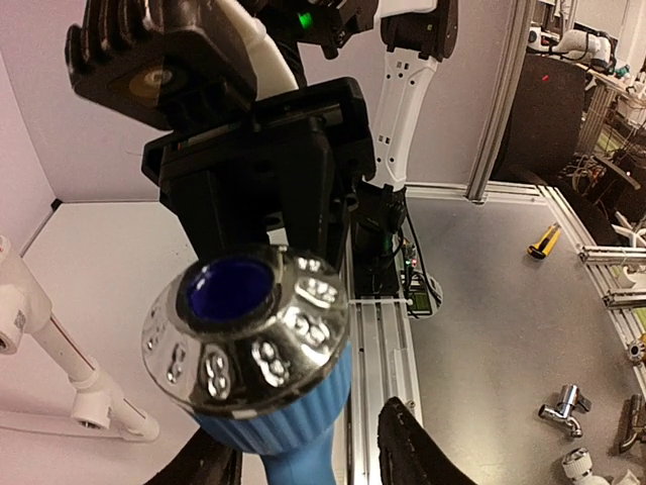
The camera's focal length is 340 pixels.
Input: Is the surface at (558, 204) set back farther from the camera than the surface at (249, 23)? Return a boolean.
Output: true
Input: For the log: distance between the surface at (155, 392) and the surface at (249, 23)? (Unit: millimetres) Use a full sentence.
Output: In the real scene, the surface at (155, 392) and the surface at (249, 23) are separated by 470 millimeters, point to point.
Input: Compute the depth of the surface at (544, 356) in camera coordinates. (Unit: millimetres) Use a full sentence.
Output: The distance between the lens and the surface at (544, 356) is 428 millimeters.
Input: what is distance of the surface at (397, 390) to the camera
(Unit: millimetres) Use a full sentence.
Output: The surface at (397, 390) lies at roughly 406 millimeters from the camera.
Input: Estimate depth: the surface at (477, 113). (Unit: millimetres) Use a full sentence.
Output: The estimated depth of the surface at (477, 113) from the camera is 600 millimeters.
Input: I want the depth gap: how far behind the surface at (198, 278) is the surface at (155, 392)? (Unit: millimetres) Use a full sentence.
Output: Relative to the surface at (198, 278), the surface at (155, 392) is further back by 346 millimeters.
